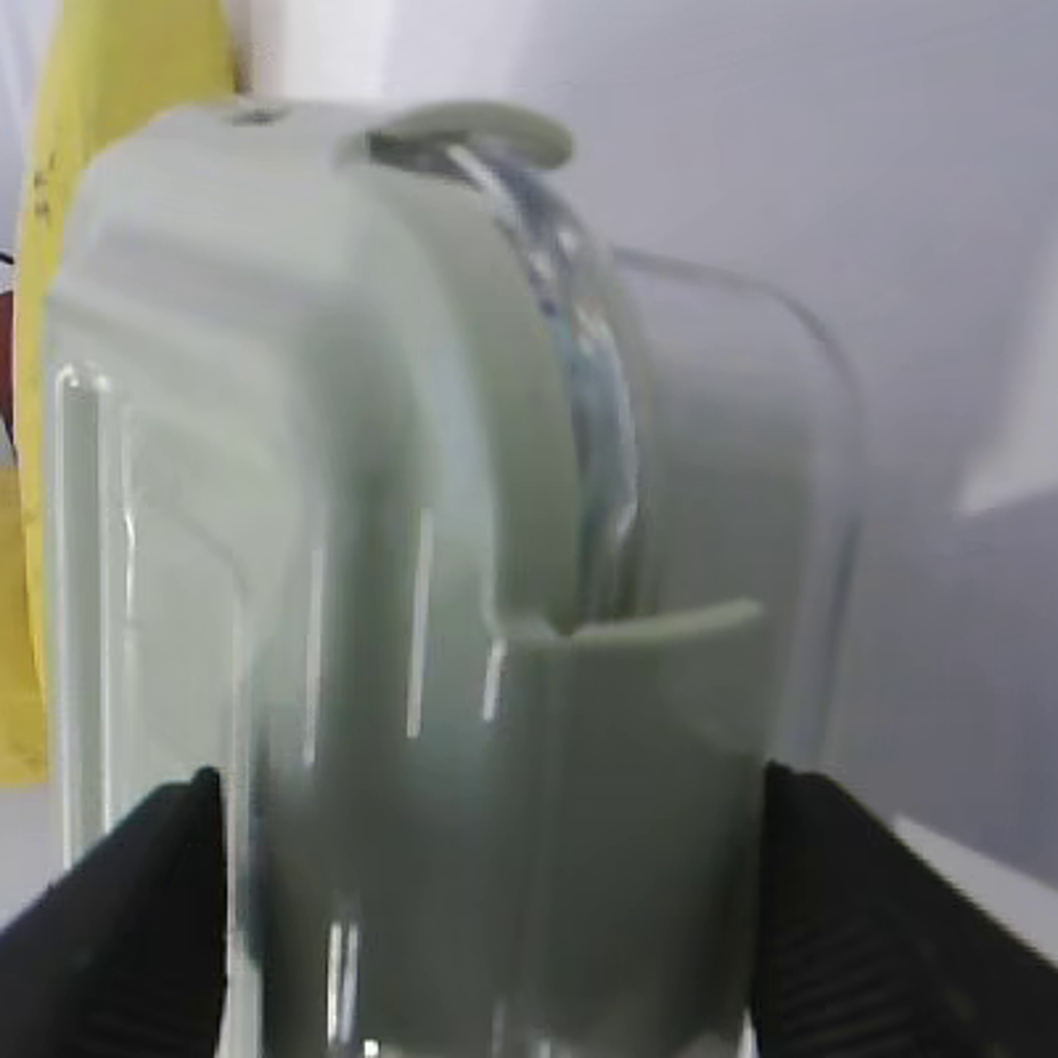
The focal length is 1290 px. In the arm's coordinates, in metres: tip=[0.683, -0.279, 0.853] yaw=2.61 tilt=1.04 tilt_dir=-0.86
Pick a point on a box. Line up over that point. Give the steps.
Box: pixel (406, 527)
Going straight down, the gripper lands at: (480, 858)
Offset right in the picture ≈ 0.018 m (measured in the arm's xy plane; from this camera angle, the point appears left of the landing spot)
Offset up in the picture ≈ 0.034 m
Picture right, in the arm's axes = (cos(yaw), sin(yaw)) = (cos(2.61), sin(2.61)) = (-0.862, 0.507)
Picture up, in the arm's axes = (-sin(yaw), cos(yaw)) = (-0.507, -0.862)
Move = offset right × picture right + offset up × picture up = 0.018 × (-0.862, 0.507) + 0.034 × (-0.507, -0.862) = (-0.033, -0.020) m
Target = tip + move = (0.683, -0.279) + (-0.033, -0.020) = (0.650, -0.299) m
Length of the move = √((-0.033)² + (-0.020)²) = 0.039 m
Lined up already (within 0.02 m)? 0.039 ≥ 0.02, so no
